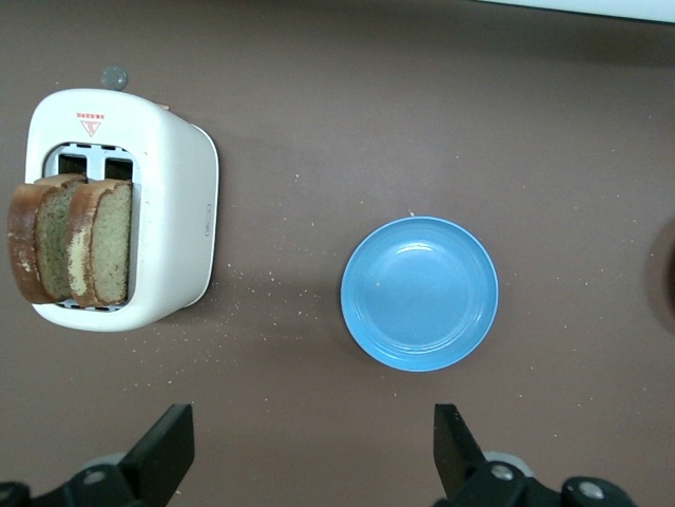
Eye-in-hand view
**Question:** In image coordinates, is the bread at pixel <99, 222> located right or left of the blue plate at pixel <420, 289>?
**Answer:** left

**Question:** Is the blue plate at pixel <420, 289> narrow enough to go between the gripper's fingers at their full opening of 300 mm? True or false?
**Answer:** true

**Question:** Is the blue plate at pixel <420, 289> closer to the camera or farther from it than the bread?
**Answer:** farther

